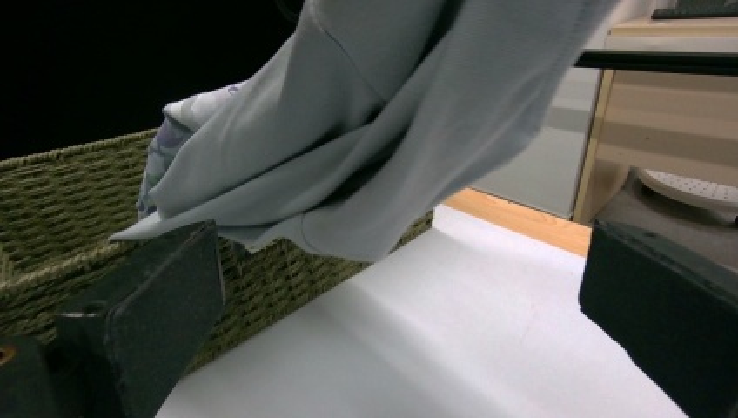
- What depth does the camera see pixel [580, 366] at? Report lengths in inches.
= 10.4
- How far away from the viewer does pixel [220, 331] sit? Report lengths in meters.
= 0.284
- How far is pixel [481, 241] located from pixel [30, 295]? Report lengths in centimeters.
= 36.7
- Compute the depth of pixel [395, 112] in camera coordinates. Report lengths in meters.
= 0.117
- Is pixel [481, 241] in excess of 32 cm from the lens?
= yes
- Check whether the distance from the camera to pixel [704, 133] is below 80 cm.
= no
